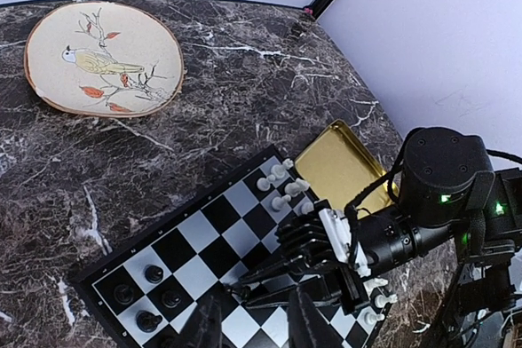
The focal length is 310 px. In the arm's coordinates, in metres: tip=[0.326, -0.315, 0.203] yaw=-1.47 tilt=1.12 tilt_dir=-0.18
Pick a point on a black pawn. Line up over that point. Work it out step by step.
Black pawn: pixel (147, 321)
Spot straight below the gripper: (151, 319)
Gap right in the picture ~ -0.002 m
Gap up in the picture ~ -0.002 m
Picture right, in the arm's axes = (cos(yaw), sin(yaw)) = (cos(-1.47), sin(-1.47)) = (0.101, -0.995)
Picture up, in the arm's axes = (-sin(yaw), cos(yaw)) = (0.995, 0.101)
Move = gap right * picture right + gap up * picture up = -0.002 * (0.101, -0.995) + (-0.002) * (0.995, 0.101) = (-0.002, 0.002) m
Goal = tip + move = (0.326, -0.315) + (-0.002, 0.002) = (0.324, -0.313) m
Length of the move = sqrt((-0.002)**2 + 0.002**2) = 0.003 m
Lined up before the move (within 0.02 m)? 0.003 < 0.02, so yes
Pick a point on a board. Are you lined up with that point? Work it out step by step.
Board: pixel (218, 235)
Spot straight below the gripper: (151, 319)
Gap right in the picture ~ 0.059 m
Gap up in the picture ~ 0.088 m
Picture right, in the arm's axes = (cos(yaw), sin(yaw)) = (cos(-1.47), sin(-1.47)) = (0.101, -0.995)
Picture up, in the arm's axes = (-sin(yaw), cos(yaw)) = (0.995, 0.101)
Move = gap right * picture right + gap up * picture up = 0.059 * (0.101, -0.995) + 0.088 * (0.995, 0.101) = (0.094, -0.050) m
Goal = tip + move = (0.326, -0.315) + (0.094, -0.050) = (0.420, -0.365) m
Length of the move = sqrt(0.094**2 + (-0.050)**2) = 0.106 m
Lined up (within 0.02 m)? 0.106 >= 0.02, so no
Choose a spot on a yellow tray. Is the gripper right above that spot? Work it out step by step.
Yellow tray: pixel (337, 164)
Spot straight below the gripper: (151, 319)
Gap right in the picture ~ 0.257 m
Gap up in the picture ~ 0.234 m
Picture right, in the arm's axes = (cos(yaw), sin(yaw)) = (cos(-1.47), sin(-1.47)) = (0.101, -0.995)
Picture up, in the arm's axes = (-sin(yaw), cos(yaw)) = (0.995, 0.101)
Move = gap right * picture right + gap up * picture up = 0.257 * (0.101, -0.995) + 0.234 * (0.995, 0.101) = (0.259, -0.232) m
Goal = tip + move = (0.326, -0.315) + (0.259, -0.232) = (0.585, -0.547) m
Length of the move = sqrt(0.259**2 + (-0.232)**2) = 0.348 m
Lined up (within 0.02 m)? 0.348 >= 0.02, so no
